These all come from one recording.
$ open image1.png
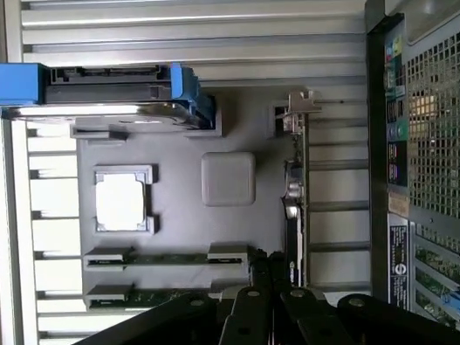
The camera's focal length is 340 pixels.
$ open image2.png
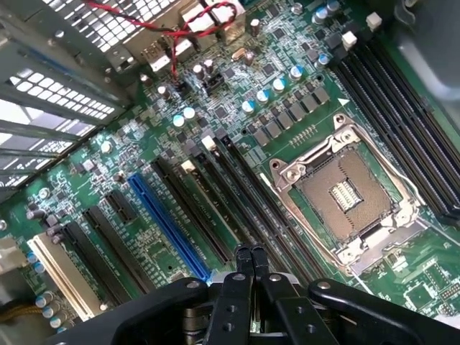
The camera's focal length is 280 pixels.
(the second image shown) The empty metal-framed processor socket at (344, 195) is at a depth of 203 millimeters.
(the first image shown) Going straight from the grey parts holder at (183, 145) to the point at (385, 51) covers 201 millimeters.
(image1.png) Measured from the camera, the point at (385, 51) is 300 millimeters away.
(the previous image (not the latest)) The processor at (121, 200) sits 310 millimeters from the camera.
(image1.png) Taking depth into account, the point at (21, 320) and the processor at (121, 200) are 167 millimeters apart.
